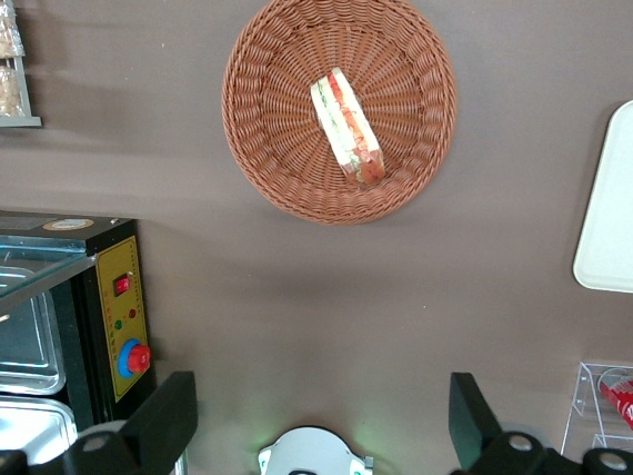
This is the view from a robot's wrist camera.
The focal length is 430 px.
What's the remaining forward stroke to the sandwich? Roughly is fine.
Approx. 0.36 m.

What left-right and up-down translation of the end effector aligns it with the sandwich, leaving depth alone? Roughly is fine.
Shift 0.00 m right and 0.12 m up.

